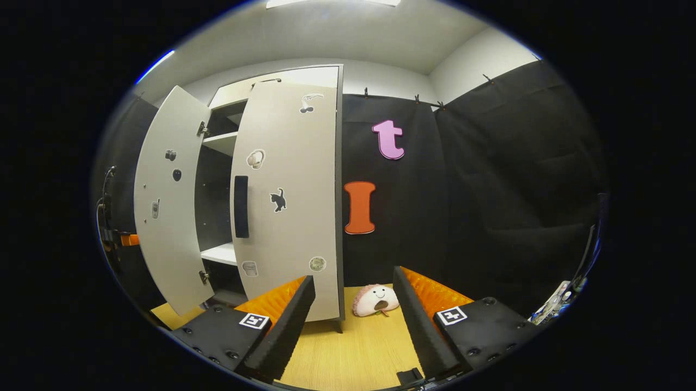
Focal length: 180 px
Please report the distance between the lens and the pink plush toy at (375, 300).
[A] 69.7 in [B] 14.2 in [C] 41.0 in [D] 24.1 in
D
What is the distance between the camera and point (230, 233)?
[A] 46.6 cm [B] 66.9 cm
B
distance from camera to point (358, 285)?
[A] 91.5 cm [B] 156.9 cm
A
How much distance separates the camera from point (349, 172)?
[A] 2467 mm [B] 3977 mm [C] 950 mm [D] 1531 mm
C
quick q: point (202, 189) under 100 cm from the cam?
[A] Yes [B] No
A
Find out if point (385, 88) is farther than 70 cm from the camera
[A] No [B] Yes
B
